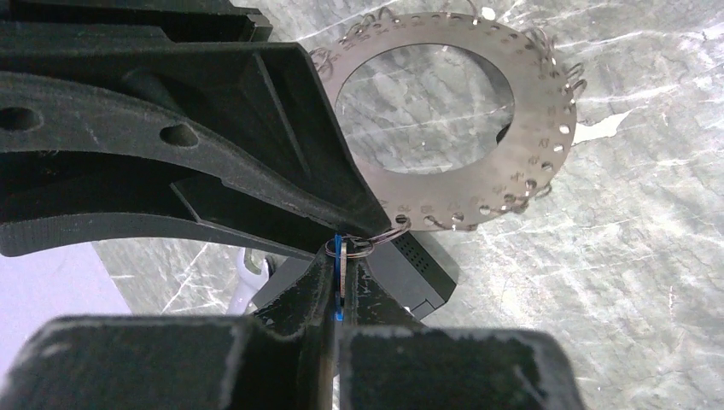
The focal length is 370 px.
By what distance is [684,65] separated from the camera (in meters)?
0.170

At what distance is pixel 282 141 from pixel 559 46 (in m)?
0.160

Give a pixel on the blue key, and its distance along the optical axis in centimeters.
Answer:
[339, 277], 10.5 centimeters

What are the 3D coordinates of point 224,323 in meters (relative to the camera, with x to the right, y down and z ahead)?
(-0.013, 0.011, 0.034)

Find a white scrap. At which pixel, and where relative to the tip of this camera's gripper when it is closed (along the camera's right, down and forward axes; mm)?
[601,128], offset (133, -59, 43)

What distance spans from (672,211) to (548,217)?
0.058m

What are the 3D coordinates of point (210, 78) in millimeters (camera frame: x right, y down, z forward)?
(-45, -39, 110)

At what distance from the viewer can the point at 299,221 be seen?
153 mm

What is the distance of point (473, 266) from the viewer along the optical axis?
25.0 centimetres

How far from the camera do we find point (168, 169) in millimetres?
132

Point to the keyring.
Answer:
(529, 163)

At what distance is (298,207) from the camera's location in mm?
125

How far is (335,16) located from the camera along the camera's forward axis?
0.246 metres

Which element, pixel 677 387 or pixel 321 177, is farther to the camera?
pixel 677 387

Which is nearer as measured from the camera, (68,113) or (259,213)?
(68,113)

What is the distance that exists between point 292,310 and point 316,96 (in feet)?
0.275

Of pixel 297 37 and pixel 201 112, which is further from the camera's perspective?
pixel 297 37

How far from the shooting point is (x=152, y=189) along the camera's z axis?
127 millimetres

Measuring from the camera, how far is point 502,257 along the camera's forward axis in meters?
0.238

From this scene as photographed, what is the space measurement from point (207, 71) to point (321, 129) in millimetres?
45
